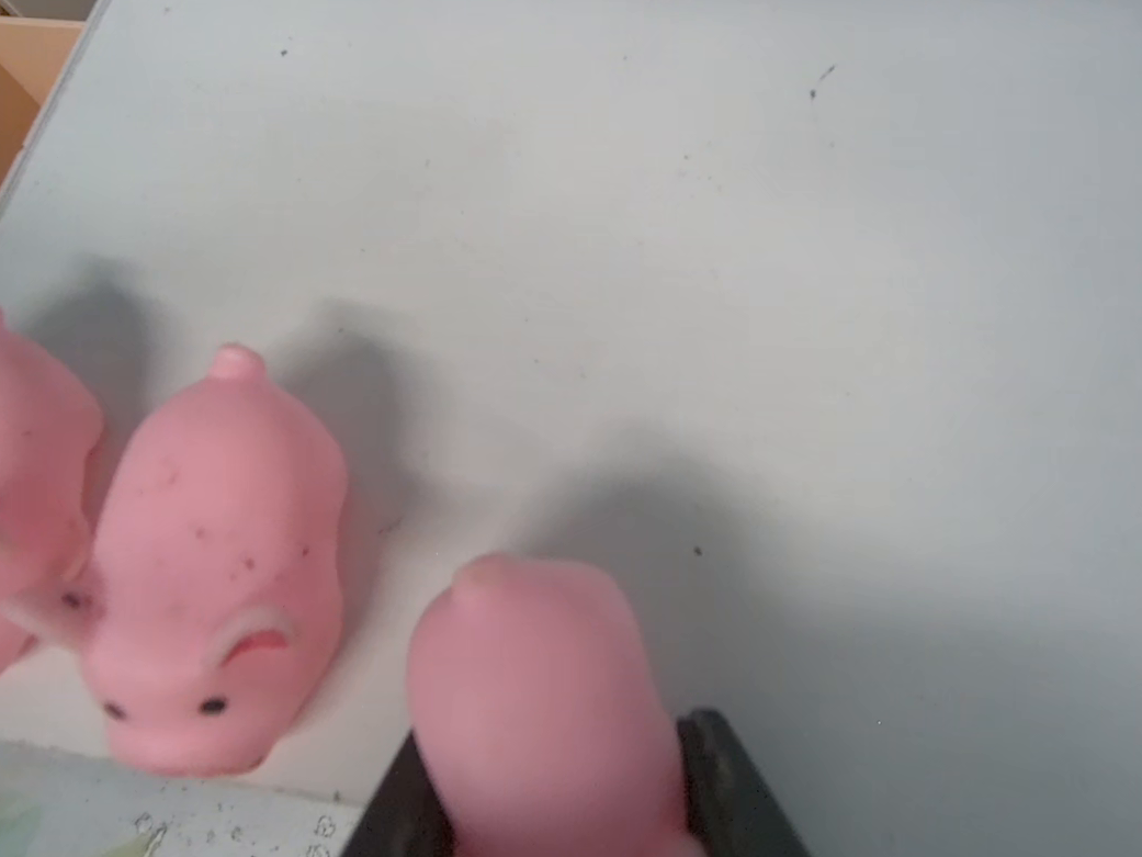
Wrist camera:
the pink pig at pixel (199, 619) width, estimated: 3.4 centimeters
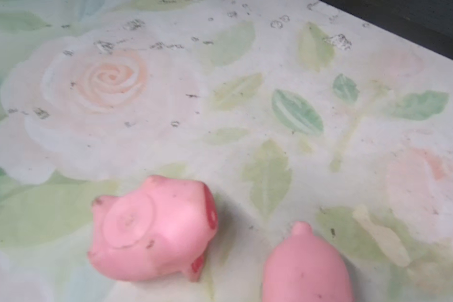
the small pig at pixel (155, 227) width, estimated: 4.0 centimeters
